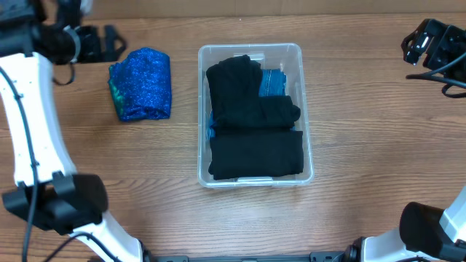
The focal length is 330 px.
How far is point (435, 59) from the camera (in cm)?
48.9
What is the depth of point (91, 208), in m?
0.474
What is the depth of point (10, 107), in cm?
43.9
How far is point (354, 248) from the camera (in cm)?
70.6
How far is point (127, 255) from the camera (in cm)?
62.3
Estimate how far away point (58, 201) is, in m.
0.478
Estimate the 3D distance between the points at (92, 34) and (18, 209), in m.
0.335
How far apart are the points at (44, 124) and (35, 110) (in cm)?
2.2
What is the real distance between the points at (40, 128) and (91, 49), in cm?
23.2
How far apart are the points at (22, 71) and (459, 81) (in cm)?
62.6
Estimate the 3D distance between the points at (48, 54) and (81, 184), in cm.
21.2
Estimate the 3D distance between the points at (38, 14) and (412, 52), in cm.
59.1
